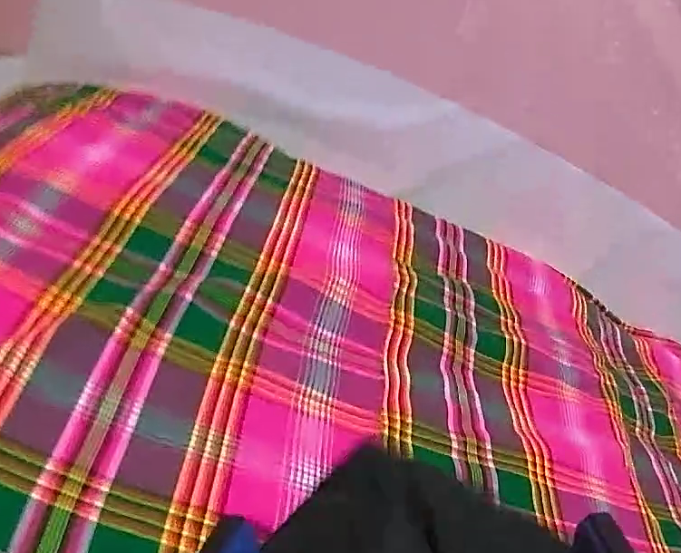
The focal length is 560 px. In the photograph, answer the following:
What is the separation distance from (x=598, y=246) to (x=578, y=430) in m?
0.336

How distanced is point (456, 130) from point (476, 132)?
1.01 inches

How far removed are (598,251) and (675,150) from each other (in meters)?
0.188

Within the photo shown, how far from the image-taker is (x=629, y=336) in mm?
742

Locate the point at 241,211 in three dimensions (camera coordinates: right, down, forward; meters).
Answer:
(-0.095, -0.064, 0.530)

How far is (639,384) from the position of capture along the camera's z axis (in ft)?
2.104

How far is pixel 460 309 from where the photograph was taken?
57.0 cm

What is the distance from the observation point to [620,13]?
58.2cm

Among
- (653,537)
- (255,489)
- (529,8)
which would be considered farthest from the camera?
(529,8)

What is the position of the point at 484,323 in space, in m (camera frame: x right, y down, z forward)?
(0.152, 0.048, 0.576)

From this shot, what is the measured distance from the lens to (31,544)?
0.707 ft

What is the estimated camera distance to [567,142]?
67.5cm

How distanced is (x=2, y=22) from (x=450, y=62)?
636mm

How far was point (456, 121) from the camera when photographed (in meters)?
0.682

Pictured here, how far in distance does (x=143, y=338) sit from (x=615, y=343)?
631mm

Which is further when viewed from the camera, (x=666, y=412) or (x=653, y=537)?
(x=666, y=412)

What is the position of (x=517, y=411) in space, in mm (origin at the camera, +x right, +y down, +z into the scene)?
(165, 124, 489)

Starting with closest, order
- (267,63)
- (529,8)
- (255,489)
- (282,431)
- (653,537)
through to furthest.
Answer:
1. (255,489)
2. (282,431)
3. (653,537)
4. (529,8)
5. (267,63)

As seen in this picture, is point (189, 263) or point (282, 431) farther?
point (189, 263)

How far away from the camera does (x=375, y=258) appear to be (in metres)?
0.576

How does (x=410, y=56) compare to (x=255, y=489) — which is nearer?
(x=255, y=489)

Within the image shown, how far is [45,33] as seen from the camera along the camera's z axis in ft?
2.145

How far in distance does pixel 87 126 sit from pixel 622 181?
2.191 ft
